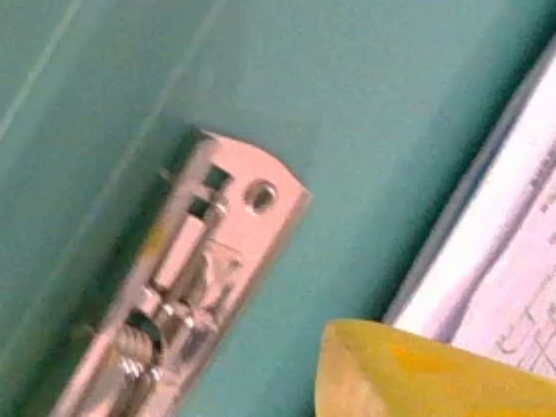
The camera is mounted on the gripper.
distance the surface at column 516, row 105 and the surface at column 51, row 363 115 millimeters
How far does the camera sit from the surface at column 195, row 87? 108 millimeters
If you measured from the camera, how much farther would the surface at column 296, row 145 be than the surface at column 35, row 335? 23 millimeters
